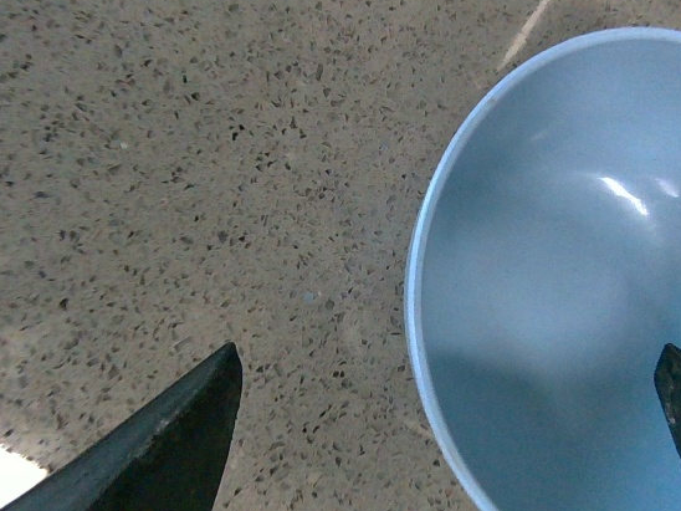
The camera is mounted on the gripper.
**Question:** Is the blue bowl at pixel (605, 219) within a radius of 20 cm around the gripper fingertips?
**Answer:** Yes.

